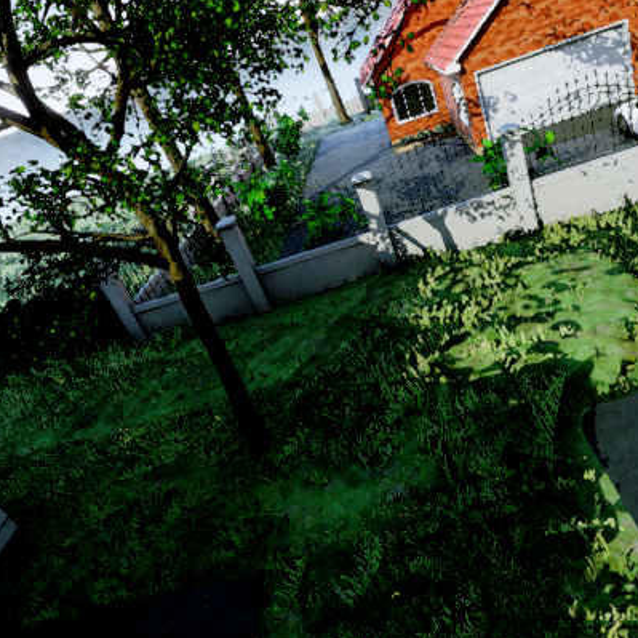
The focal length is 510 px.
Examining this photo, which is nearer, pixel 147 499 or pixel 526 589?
pixel 526 589

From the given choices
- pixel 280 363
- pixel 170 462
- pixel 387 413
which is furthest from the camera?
pixel 280 363

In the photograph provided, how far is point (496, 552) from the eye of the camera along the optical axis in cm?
525

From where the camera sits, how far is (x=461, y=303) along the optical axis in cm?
949

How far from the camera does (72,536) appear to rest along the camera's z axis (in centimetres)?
820

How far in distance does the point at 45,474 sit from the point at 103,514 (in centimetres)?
234

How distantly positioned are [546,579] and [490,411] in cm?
248

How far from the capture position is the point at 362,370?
8.87 m

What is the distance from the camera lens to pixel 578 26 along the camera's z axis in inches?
610

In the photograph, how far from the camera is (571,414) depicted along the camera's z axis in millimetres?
6604

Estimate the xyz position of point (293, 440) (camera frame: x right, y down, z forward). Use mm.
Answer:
(-344, 1797, 7866)

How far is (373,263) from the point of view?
12069 mm

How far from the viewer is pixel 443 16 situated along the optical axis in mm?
20757

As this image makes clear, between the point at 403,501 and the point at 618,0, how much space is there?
688 inches

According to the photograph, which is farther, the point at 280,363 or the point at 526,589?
the point at 280,363

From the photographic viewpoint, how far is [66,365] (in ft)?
46.0

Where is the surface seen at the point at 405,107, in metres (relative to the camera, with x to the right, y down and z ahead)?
(4.04, -9.77, 22.76)

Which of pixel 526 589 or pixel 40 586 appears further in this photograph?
pixel 40 586

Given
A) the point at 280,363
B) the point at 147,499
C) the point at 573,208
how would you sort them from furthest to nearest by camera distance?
1. the point at 573,208
2. the point at 280,363
3. the point at 147,499

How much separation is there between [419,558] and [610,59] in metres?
17.7

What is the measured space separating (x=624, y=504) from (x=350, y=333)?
571 cm

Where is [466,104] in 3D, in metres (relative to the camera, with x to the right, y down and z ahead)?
(5.27, -7.65, 17.36)

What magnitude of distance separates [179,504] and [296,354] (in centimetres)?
354
